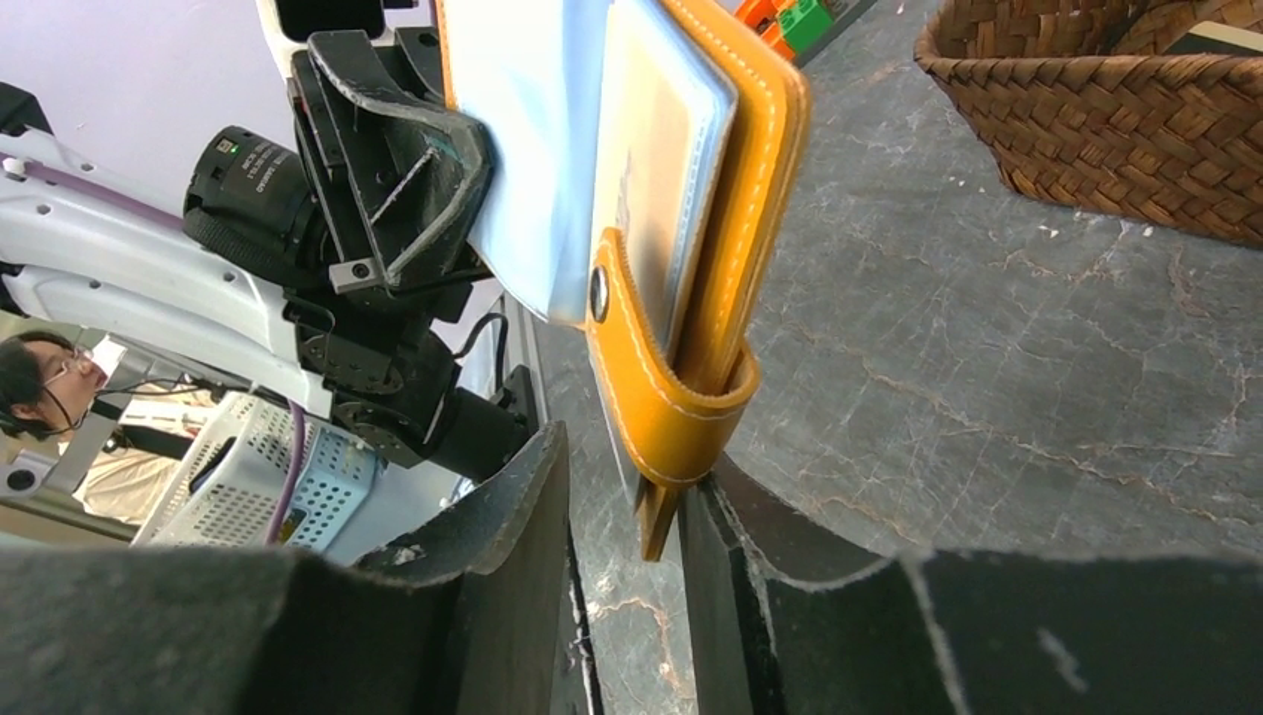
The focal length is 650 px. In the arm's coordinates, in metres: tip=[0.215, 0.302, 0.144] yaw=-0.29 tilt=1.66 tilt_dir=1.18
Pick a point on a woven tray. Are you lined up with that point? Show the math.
Woven tray: at (1120, 130)
Spot straight below the gripper: (921, 615)
Error right in the image ≈ 0.125 m
Error up in the image ≈ 0.083 m
Image right, in the arm's axes = (cos(yaw), sin(yaw)) = (cos(-0.29), sin(-0.29)) = (0.958, -0.286)
Image up, in the arm's axes = (-sin(yaw), cos(yaw)) = (0.286, 0.958)
Move = error right × image right + error up × image up = 0.125 × (0.958, -0.286) + 0.083 × (0.286, 0.958) = (0.143, 0.044) m
New position = tip + move = (0.215, 0.302) + (0.143, 0.044) = (0.358, 0.346) m
Length of the move = √(0.143² + 0.044²) = 0.150 m
Lined up (within 0.02 m)? 0.150 ≥ 0.02, so no
